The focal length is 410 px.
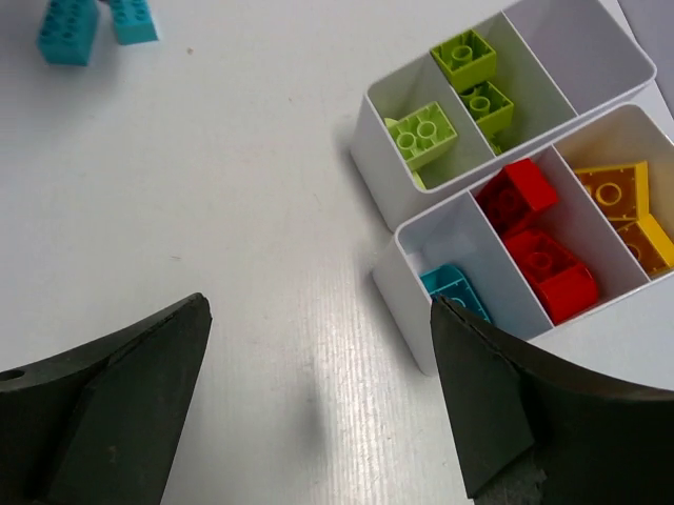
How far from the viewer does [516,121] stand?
0.968 feet

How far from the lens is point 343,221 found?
330 mm

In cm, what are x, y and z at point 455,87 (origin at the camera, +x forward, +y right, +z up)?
(27.7, 8.0, 11.6)

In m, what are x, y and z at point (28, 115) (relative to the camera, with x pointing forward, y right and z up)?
(0.322, -0.244, 0.114)

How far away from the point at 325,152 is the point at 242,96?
90mm

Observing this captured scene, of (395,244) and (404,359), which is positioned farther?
(404,359)

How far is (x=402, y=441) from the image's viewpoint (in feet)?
0.91

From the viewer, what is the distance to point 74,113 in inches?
12.96

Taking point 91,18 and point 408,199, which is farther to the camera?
point 91,18

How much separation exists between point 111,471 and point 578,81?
0.35 m

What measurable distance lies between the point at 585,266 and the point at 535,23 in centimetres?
18.4

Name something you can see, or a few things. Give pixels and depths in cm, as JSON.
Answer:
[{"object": "cyan lego", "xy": [452, 285], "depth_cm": 27.4}]

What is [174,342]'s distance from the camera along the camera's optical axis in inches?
4.64

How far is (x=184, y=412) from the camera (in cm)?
12.7

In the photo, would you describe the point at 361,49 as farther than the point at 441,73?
Yes

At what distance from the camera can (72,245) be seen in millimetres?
291

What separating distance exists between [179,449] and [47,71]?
32.2 centimetres

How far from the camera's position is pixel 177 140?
33.4 centimetres
